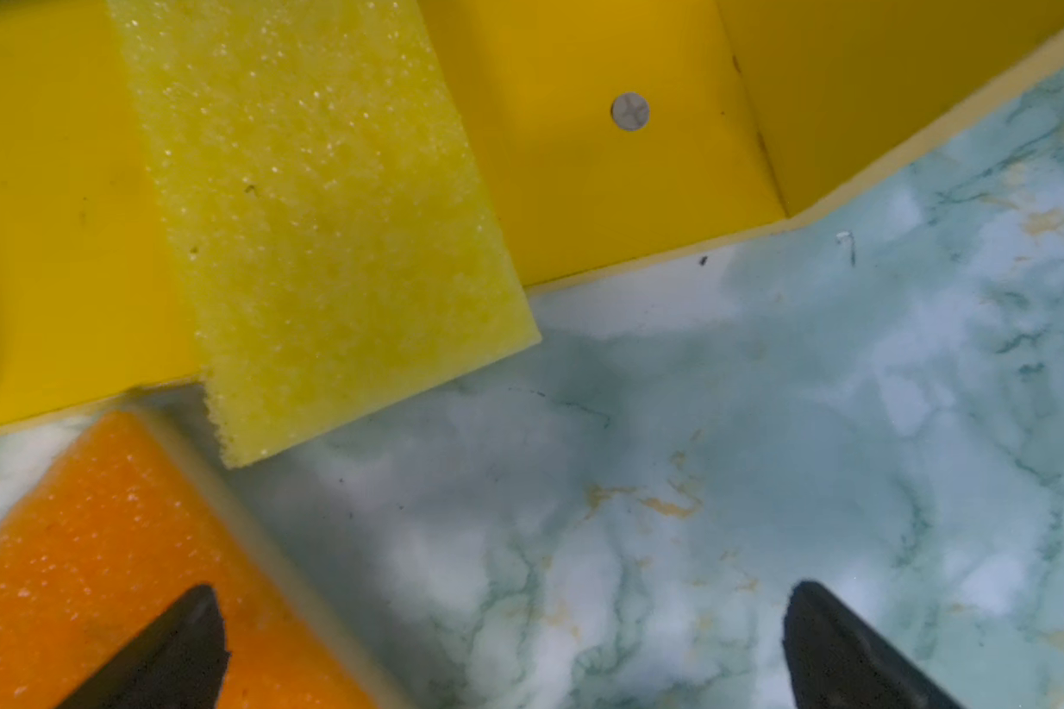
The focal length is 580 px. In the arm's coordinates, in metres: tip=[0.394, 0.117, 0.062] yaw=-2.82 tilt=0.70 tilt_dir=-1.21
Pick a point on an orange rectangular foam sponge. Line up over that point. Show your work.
Orange rectangular foam sponge: at (131, 526)
Going straight down, the gripper lands at: (491, 557)
Gap right in the image: about -0.079 m
Gap up in the image: about 0.009 m
Image right, in the arm's axes = (cos(yaw), sin(yaw)) = (cos(-2.82), sin(-2.82)) = (-0.949, -0.316)
Image up, in the arm's axes = (-sin(yaw), cos(yaw)) = (0.316, -0.949)
Move = gap right * image right + gap up * image up = -0.079 * (-0.949, -0.316) + 0.009 * (0.316, -0.949) = (0.078, 0.016) m
Goal = tip + move = (0.394, 0.117) + (0.078, 0.016) = (0.472, 0.133) m
Distance to move = sqrt(0.078^2 + 0.016^2) = 0.080 m
Already lined up (within 0.02 m)? 0.080 >= 0.02, so no
